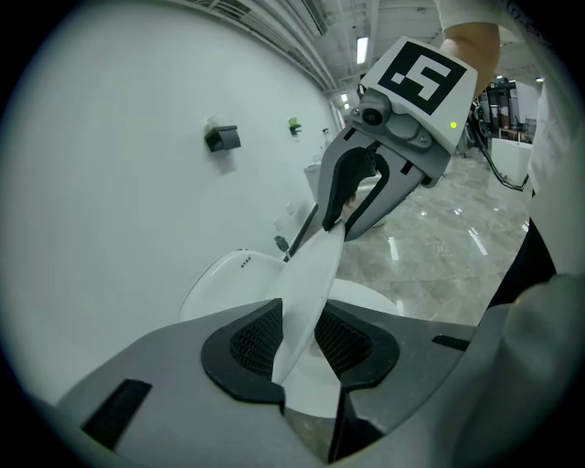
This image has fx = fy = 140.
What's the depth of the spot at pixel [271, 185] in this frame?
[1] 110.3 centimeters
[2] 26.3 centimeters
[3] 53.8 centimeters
1
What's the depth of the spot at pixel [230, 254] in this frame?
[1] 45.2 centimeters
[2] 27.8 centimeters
1
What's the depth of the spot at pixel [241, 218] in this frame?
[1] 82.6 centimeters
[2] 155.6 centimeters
1
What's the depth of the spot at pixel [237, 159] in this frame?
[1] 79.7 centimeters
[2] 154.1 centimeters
1
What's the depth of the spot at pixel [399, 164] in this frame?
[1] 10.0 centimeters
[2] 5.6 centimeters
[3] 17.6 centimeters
1
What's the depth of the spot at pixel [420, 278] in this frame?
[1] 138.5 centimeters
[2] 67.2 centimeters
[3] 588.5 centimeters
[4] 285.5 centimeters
2
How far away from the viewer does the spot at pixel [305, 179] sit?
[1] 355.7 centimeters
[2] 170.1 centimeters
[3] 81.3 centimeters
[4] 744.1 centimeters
2
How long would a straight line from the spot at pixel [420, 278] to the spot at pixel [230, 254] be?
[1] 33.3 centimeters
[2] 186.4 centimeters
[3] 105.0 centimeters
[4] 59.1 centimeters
3
